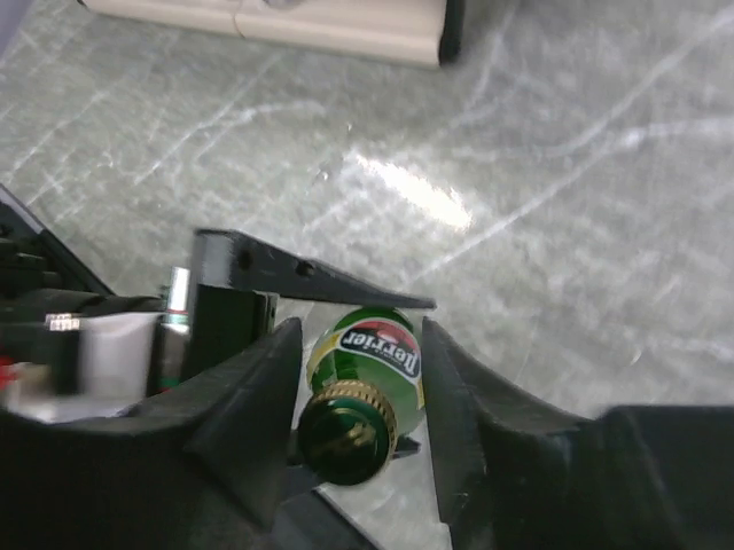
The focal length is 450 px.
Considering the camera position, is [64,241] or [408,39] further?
[64,241]

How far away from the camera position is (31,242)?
22.23 inches

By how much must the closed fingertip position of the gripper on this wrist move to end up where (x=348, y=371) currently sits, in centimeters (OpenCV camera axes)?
(-0.5, 1.9, 2.1)

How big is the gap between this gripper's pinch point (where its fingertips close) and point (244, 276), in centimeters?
5.1

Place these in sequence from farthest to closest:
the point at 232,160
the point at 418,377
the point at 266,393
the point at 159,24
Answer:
the point at 159,24 → the point at 232,160 → the point at 418,377 → the point at 266,393

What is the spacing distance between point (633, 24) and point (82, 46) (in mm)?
639

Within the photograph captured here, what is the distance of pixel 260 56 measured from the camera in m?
0.50

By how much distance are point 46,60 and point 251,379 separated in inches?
28.21

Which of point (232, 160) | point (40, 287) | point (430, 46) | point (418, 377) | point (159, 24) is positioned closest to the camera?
point (418, 377)

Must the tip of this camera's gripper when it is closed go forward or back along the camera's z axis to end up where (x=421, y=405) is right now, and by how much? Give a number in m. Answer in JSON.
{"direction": "forward", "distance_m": 0.035}

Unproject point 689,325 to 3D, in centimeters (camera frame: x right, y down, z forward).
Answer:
(25.5, 4.3, 36.3)

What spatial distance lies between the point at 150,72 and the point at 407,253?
15.43 inches

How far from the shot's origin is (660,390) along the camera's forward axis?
0.36m

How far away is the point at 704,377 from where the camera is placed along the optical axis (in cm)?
35.7

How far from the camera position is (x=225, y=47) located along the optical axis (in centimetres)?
51.3

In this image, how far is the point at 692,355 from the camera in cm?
36.1

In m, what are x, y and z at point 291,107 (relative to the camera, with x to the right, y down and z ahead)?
(-0.090, -0.177, 0.482)

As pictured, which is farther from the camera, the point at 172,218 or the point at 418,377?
the point at 172,218

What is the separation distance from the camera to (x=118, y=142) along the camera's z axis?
1.796ft

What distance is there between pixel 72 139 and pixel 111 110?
0.07 meters

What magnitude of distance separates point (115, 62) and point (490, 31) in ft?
1.50

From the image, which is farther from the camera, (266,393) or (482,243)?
(482,243)

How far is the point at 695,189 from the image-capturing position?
1.210 feet

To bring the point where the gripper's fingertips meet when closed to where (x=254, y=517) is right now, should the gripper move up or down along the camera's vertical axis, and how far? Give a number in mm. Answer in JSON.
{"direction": "down", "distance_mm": 33}

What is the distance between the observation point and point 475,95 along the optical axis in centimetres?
42.7

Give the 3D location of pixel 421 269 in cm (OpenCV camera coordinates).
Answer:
(4.4, -0.3, 42.9)

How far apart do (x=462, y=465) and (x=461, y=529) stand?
0.052 ft
